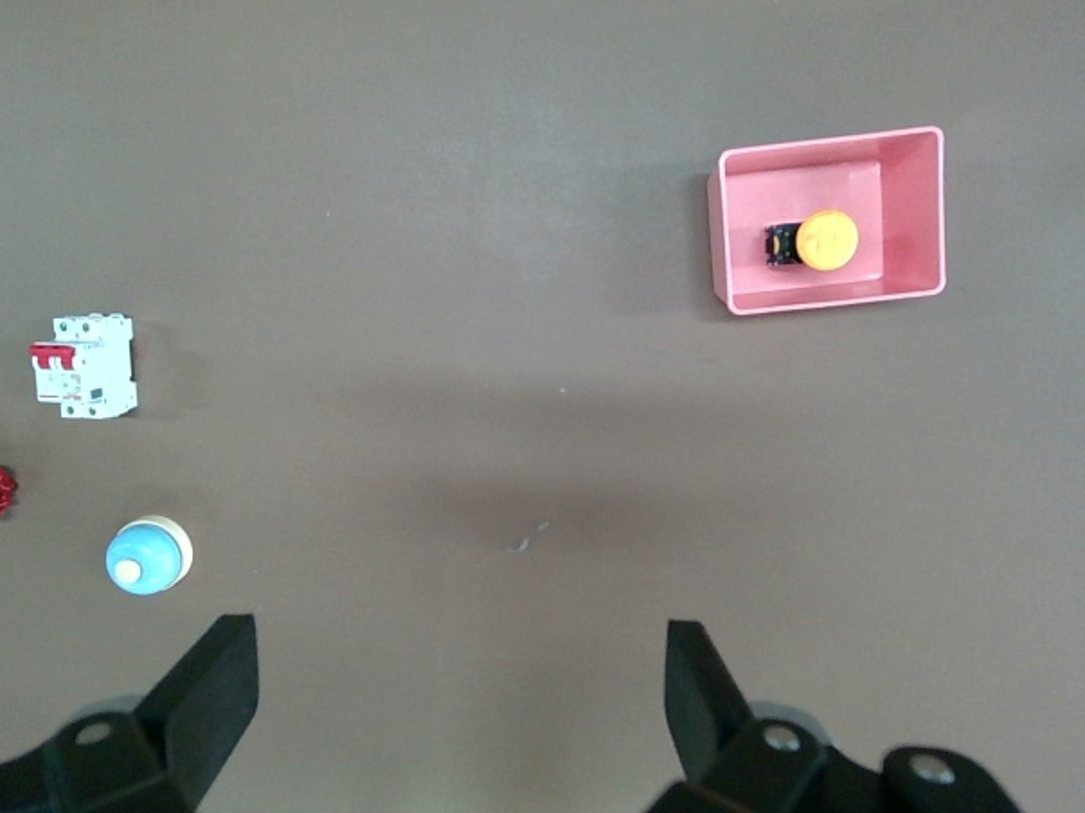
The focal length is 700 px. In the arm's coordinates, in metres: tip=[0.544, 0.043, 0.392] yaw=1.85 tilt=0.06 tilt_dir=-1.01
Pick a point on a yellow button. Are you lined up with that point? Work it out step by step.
Yellow button: at (826, 236)
Where the gripper would land: (524, 392)
Gap right in the image ≈ 0.200 m
Gap up in the image ≈ 0.115 m
Image right, in the arm's axes = (cos(yaw), sin(yaw)) = (cos(1.85), sin(1.85)) = (-0.276, 0.961)
Image up, in the arm's axes = (-sin(yaw), cos(yaw)) = (-0.961, -0.276)
Move = gap right · image right + gap up · image up = 0.200 · (-0.276, 0.961) + 0.115 · (-0.961, -0.276) = (-0.166, 0.160) m
Goal = tip + move = (0.544, 0.043) + (-0.166, 0.160) = (0.378, 0.203) m
Length of the move = √((-0.166)² + 0.160²) = 0.231 m
Lined up (within 0.02 m)? 0.231 ≥ 0.02, so no
